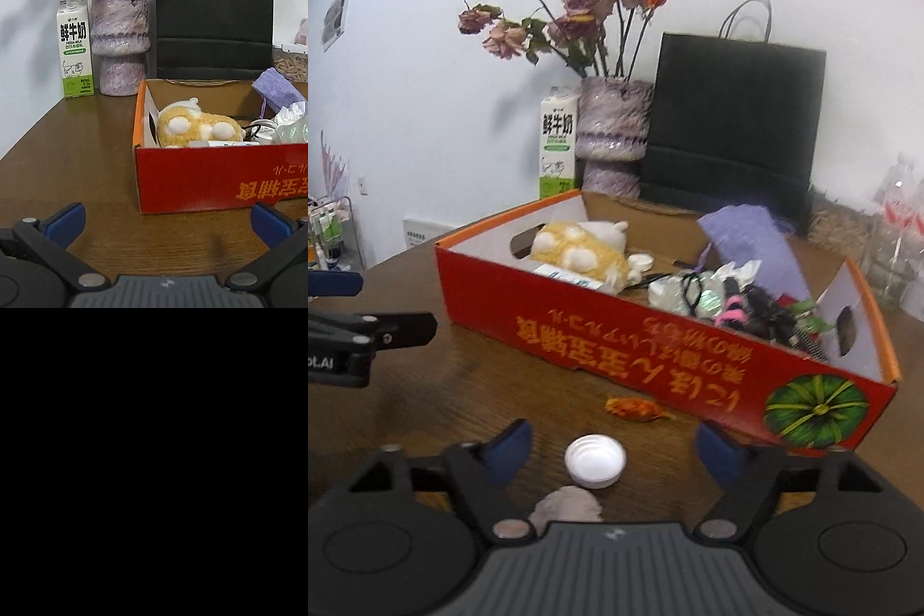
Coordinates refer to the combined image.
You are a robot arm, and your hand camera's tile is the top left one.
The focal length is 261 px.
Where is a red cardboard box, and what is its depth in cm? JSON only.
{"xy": [258, 175], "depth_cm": 21.6}
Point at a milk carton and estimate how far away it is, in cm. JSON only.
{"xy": [75, 49], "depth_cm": 53.6}
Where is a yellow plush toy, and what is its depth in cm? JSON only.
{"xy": [199, 129], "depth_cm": 29.6}
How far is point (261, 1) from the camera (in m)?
0.473
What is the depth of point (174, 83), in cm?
40.7
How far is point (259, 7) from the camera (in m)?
0.481
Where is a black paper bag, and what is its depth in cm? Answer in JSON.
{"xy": [214, 16], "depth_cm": 49.9}
